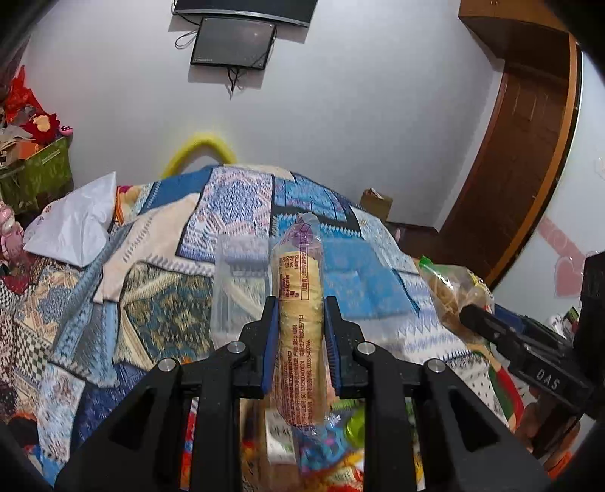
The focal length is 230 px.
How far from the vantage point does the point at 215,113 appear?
1070 millimetres

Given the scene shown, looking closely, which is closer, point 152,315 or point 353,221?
point 152,315

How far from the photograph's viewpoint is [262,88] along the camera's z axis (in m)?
1.050

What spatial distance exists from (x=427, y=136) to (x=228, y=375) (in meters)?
1.905

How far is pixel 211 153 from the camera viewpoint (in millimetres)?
1188

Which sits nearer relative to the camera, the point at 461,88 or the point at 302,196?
the point at 302,196

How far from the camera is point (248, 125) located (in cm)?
116.8

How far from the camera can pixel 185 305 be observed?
30.1 cm

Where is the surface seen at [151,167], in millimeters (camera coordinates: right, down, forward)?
(-915, -462, 1133)

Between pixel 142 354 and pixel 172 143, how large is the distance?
1.256 m

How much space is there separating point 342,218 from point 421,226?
1836 millimetres

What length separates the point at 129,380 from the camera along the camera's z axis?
17.4cm

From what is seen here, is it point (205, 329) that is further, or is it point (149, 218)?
point (149, 218)

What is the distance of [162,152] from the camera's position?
1.102 meters

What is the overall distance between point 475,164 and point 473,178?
131mm

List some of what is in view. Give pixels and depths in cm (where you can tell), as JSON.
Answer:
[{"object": "brown door", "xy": [529, 151]}, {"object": "patchwork blanket", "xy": [242, 197], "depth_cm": 50.3}, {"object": "white bag", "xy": [76, 223]}]

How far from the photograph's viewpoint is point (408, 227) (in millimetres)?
2045

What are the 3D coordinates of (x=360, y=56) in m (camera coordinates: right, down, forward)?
(0.340, -1.110, 1.013)
